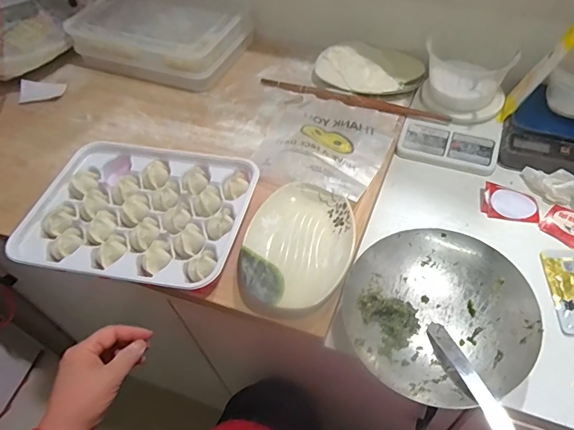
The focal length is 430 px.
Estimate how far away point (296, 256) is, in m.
0.553
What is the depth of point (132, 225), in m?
0.586
